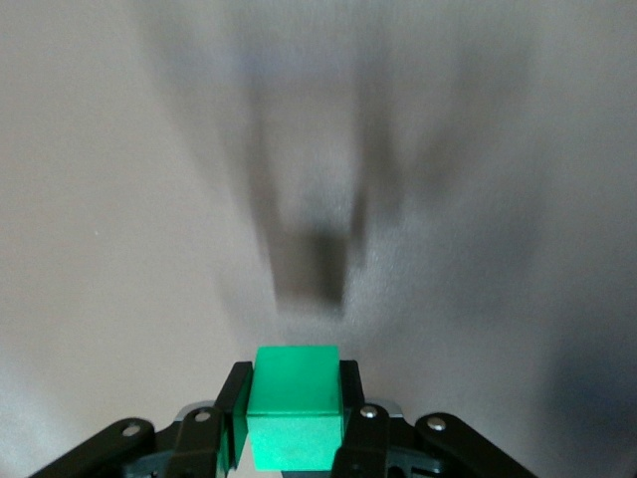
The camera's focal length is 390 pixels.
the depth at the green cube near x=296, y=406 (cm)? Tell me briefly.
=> Roughly 13.8 centimetres from the viewpoint.
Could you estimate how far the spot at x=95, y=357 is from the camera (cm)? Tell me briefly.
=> Roughly 23.4 centimetres.
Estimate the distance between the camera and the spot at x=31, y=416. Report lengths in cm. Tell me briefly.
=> That's 27.2 centimetres.
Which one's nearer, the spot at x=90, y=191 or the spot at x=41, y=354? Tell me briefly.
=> The spot at x=90, y=191 is nearer.
